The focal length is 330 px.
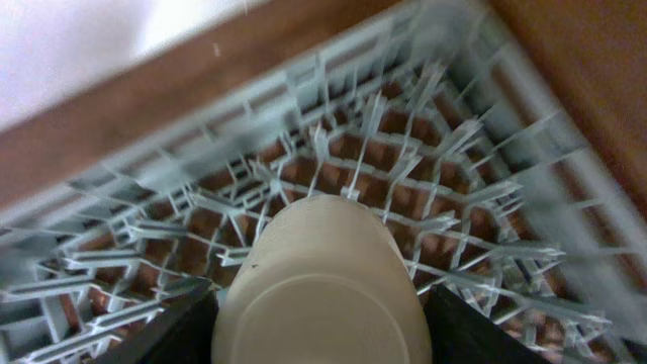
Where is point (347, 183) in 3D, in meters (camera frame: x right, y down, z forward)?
(0.027, 0.003, 0.332)

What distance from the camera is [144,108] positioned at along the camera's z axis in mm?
378

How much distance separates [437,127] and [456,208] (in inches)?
3.33

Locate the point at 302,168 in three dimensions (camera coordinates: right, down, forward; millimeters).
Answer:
(-18, -13, 337)

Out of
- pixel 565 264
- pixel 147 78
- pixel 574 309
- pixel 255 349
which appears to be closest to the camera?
pixel 255 349

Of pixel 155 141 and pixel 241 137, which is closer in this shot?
pixel 155 141

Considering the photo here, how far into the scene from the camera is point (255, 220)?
12.82 inches

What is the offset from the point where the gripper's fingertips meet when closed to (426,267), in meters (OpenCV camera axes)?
(0.099, 0.046, 0.212)

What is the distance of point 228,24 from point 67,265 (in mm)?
315

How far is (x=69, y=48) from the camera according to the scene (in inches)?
13.01

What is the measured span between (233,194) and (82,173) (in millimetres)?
126

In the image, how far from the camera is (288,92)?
0.936 feet

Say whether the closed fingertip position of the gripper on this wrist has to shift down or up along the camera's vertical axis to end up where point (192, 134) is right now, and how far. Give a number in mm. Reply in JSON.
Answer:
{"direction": "up", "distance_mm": 73}

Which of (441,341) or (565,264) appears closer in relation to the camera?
(441,341)

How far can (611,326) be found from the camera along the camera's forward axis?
0.286 m

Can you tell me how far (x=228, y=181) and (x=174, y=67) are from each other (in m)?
0.162

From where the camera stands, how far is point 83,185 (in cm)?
26.2

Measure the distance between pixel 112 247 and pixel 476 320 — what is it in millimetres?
357

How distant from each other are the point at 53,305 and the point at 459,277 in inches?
15.42

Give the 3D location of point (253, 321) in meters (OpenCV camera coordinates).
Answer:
(-0.015, 0.031, 0.073)

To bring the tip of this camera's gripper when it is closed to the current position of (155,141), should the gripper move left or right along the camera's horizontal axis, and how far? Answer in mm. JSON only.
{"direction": "left", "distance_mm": 131}

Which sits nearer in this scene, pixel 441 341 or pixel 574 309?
pixel 441 341

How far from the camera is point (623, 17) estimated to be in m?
0.291

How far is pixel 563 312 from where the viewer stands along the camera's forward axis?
25.6cm

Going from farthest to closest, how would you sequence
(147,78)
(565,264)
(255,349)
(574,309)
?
(147,78)
(565,264)
(574,309)
(255,349)

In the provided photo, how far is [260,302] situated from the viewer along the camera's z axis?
73 mm

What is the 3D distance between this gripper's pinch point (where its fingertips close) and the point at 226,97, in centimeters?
21.0
